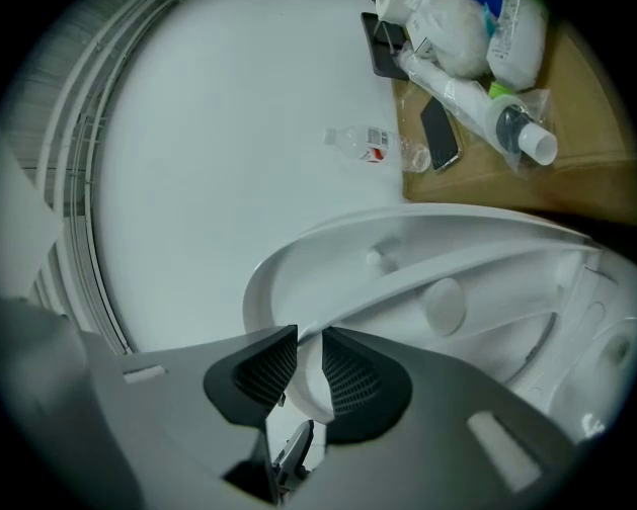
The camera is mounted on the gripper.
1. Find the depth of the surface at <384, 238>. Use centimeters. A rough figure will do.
14 centimeters
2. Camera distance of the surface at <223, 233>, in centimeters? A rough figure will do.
42 centimeters
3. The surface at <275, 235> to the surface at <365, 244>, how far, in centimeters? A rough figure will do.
32 centimeters
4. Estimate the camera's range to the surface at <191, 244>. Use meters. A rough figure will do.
0.43 meters
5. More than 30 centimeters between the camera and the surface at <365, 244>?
no
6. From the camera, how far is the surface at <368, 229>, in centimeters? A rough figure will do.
13 centimeters
